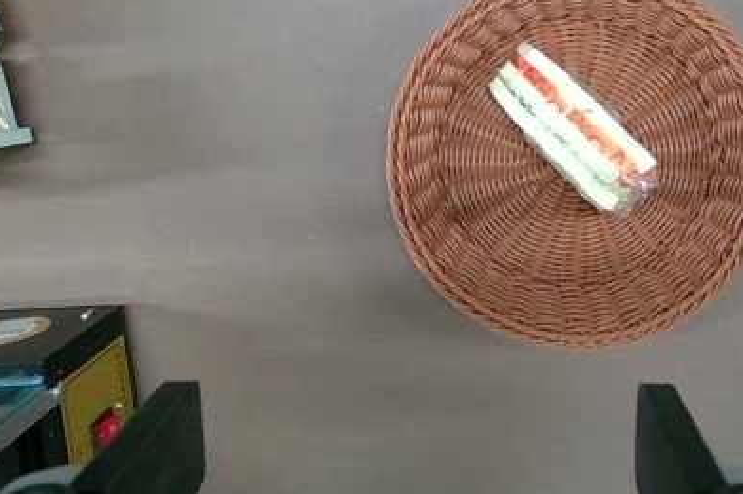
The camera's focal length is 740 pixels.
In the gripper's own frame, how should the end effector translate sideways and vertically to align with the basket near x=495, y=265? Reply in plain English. Go 3 centimeters to the right and 11 centimeters down.
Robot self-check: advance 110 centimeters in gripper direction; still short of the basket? No
